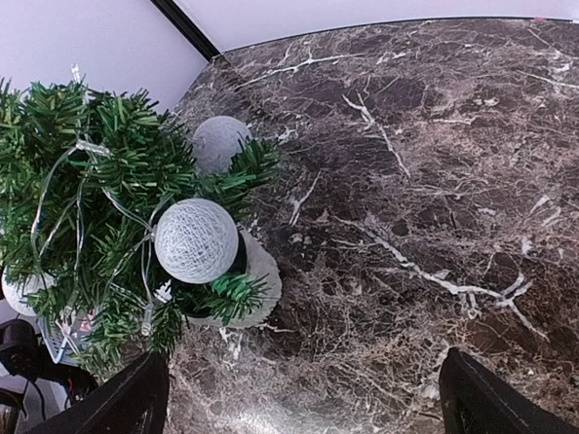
### how far forward along the approach axis is the fluffy white ornament near column 196, row 242 relative to the finger tips
About 82 mm

### Is the arm lined up on the fluffy white ornament near column 196, row 242, give or take 40 mm?
Nope

